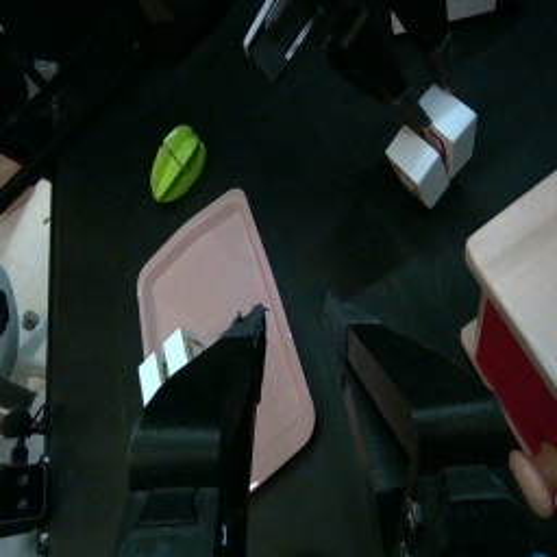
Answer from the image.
From the viewpoint of this photo, point (140, 127) is 21.8 inches away.
From the viewpoint of this photo, point (458, 186) is 11.5 inches away.
The camera sees point (242, 92) at a depth of 18.5 inches.
